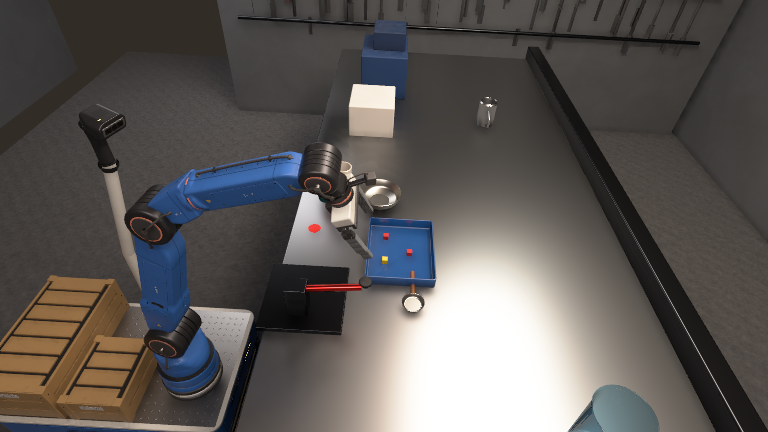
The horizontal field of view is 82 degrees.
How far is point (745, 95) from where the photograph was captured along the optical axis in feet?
10.175

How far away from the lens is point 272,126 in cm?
367.1

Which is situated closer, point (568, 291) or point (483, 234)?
point (568, 291)

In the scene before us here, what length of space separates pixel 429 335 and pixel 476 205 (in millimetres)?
617

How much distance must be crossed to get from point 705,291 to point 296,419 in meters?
2.535

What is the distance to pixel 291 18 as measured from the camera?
3274 mm

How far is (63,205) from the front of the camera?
9.311ft

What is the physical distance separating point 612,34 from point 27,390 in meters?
3.957

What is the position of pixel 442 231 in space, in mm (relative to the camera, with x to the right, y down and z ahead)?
(207, 55, 1555)

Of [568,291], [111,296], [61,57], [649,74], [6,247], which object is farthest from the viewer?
[61,57]

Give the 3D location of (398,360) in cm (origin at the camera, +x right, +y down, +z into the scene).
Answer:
(3.9, 38.6, 117.4)

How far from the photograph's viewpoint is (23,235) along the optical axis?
262.7 cm

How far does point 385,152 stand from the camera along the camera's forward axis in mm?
1913

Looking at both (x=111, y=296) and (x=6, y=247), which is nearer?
(x=111, y=296)

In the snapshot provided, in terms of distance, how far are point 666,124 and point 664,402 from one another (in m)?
3.415

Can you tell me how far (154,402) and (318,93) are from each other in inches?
106.77

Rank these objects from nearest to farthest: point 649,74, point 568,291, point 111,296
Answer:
point 568,291, point 111,296, point 649,74

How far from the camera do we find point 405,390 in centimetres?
111.3

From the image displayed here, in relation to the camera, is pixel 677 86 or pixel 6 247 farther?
pixel 677 86

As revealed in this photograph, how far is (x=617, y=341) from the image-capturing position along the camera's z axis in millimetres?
1247

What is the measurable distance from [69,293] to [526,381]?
176.3 centimetres

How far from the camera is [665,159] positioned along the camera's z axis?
3.550 m

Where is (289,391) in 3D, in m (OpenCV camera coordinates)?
(-0.236, 0.438, 1.098)
